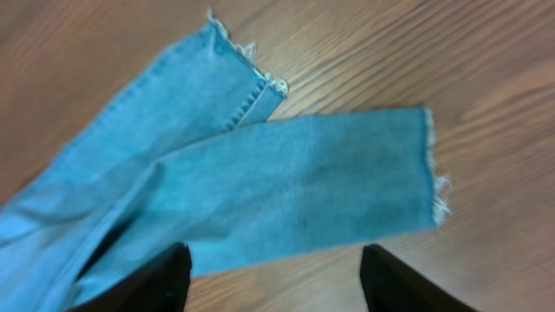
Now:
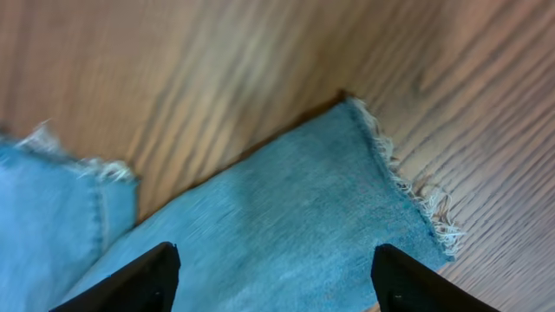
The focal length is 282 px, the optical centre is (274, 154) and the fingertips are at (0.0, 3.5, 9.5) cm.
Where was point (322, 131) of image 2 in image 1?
[403, 117]
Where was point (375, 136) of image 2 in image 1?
[430, 131]
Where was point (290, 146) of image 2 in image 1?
[383, 116]
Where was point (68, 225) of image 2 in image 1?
[226, 102]
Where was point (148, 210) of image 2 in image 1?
[277, 117]
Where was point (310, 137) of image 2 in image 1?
[396, 117]
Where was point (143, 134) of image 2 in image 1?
[305, 74]
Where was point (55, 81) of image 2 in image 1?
[279, 25]
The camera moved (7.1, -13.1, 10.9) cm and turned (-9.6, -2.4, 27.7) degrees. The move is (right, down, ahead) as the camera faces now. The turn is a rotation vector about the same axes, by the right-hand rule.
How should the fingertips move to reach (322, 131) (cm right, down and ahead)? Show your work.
Same point in image 1: (403, 117)
Lens distortion: small
Without the rotation = (403, 117) rotated by (9.6, 2.4, -27.7) degrees = (378, 4)
Disparity in y = 4 - 131 = -127 px
Pixels from centre = 4 - 154 = -150 px
Depth = (focal length * move down - pixels from centre * move ahead) / disparity = (282 * (-13.1) - (-150) * 10.9) / (-127) = (-3694.2 - (-1635)) / (-127) = -2059.2 / (-127) = 16.2 cm
Right of the camera = (x - centre x) * depth / focal length = (322 - 274) * 16.2 / 282 = 2.8 cm
Down from the camera = (y - centre y) * depth / focal length = (131 - 154) * 16.2 / 282 = -1.3 cm
From the fingertips = (right, down, depth) - fingertips = (2.8, -1.3, 16.2) - (0.0, 3.5, 9.5) = (2.8, -4.8, 6.7) cm
If I closed now, would that point be between the fingertips? no
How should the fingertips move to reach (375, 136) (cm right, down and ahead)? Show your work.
Same point in image 1: (430, 131)
Lens distortion: small
Without the rotation = (430, 131) rotated by (9.6, 2.4, -27.7) degrees = (411, 4)
Disparity in y = 4 - 136 = -132 px
Pixels from centre = 4 - 154 = -150 px
Depth = (focal length * move down - pixels from centre * move ahead) / disparity = (282 * (-13.1) - (-150) * 10.9) / (-132) = (-3694.2 - (-1635)) / (-132) = -2059.2 / (-132) = 15.6 cm
Right of the camera = (x - centre x) * depth / focal length = (375 - 274) * 15.6 / 282 = 5.6 cm
Down from the camera = (y - centre y) * depth / focal length = (136 - 154) * 15.6 / 282 = -1.0 cm
From the fingertips = (right, down, depth) - fingertips = (5.6, -1.0, 15.6) - (0.0, 3.5, 9.5) = (5.6, -4.5, 6.1) cm
If I closed now, would that point be between the fingertips? no
